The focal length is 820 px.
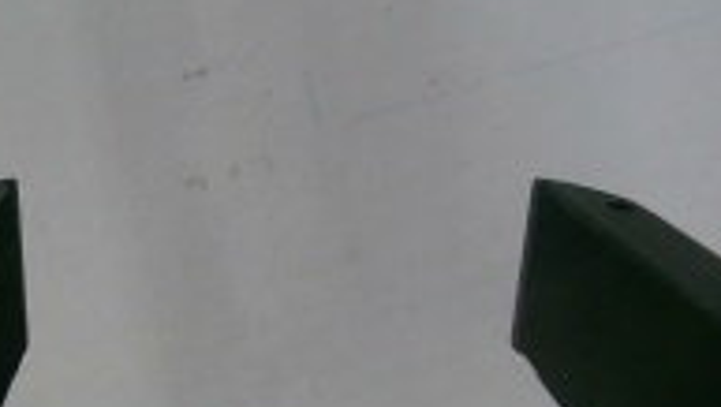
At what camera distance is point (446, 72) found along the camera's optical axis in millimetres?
217

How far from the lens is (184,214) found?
0.20m

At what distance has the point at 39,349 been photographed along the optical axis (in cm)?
19.9

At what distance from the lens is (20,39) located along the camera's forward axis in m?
0.18

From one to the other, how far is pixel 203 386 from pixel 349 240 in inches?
2.18

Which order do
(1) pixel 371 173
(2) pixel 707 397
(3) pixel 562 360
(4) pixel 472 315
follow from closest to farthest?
1. (2) pixel 707 397
2. (3) pixel 562 360
3. (1) pixel 371 173
4. (4) pixel 472 315

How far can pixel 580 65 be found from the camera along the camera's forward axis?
22.9cm

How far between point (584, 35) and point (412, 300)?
0.273 feet

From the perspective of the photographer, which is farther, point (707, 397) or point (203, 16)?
point (203, 16)

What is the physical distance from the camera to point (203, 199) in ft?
0.67

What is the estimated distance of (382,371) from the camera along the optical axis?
233 millimetres

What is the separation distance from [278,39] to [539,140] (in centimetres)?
7.7

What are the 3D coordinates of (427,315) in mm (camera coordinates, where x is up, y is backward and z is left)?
(-31, -233, -17)

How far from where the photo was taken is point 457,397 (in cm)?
24.3

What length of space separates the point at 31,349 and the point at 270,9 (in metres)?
0.11

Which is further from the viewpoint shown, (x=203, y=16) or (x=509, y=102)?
(x=509, y=102)

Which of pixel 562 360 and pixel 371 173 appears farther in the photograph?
pixel 371 173

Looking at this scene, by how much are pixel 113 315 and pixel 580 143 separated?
0.438 feet

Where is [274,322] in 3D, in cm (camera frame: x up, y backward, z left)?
(-3.2, -21.9, 2.3)

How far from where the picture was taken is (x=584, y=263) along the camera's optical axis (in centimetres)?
9.7

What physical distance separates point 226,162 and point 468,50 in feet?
0.23

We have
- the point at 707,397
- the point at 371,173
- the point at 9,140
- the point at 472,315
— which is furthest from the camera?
the point at 472,315

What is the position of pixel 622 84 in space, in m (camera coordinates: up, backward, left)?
(0.032, -0.235, -0.068)
